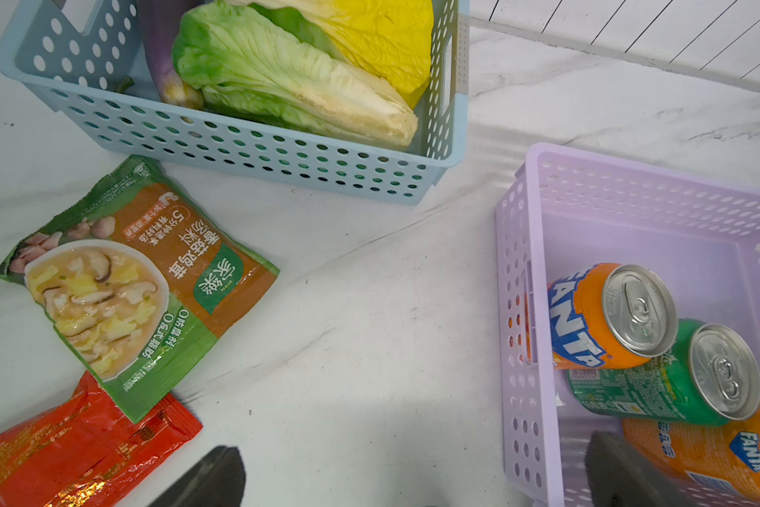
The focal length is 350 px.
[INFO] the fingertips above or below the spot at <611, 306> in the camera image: below
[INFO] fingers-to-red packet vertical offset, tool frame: 10.4 cm down
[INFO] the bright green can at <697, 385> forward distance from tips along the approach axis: 9.1 cm
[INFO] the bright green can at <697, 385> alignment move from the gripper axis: 18.1 cm right, 6.7 cm down
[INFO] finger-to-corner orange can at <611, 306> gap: 17.6 cm
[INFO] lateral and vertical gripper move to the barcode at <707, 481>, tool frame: 21.5 cm right, 14.5 cm down
